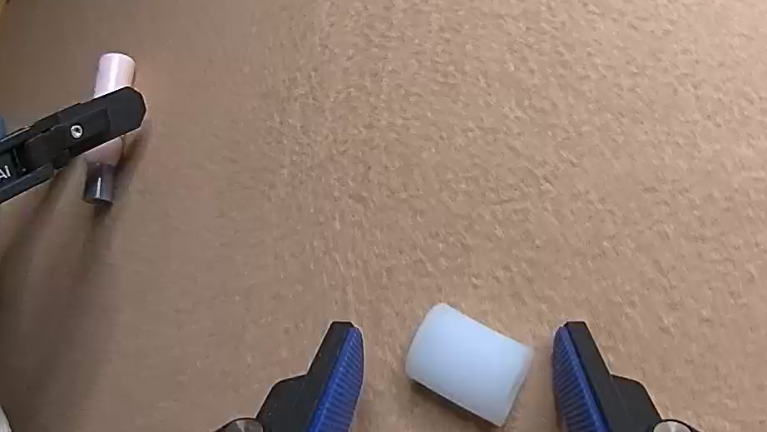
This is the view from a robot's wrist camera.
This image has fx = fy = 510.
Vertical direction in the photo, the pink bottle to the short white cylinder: down.
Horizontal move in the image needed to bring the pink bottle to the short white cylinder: right.
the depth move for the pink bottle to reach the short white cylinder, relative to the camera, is closer
